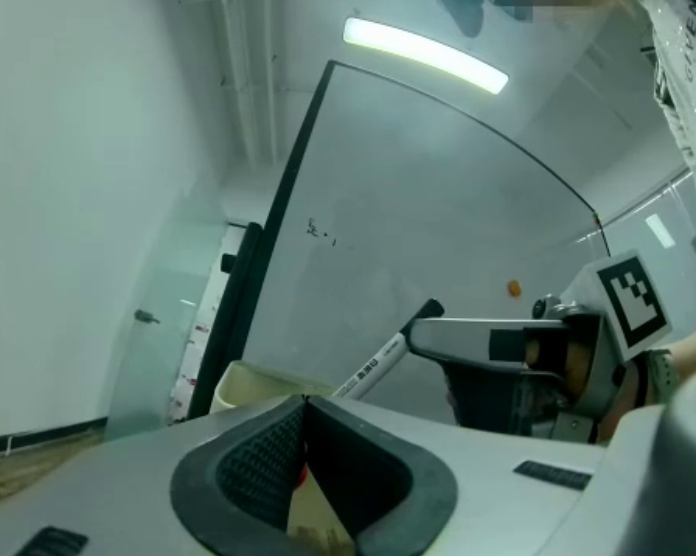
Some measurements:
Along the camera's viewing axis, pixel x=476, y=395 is 17 centimeters out.
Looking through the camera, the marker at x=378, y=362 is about 17 centimeters away.
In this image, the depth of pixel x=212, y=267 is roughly 222 centimeters.
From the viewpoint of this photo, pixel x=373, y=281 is 32 centimeters away.
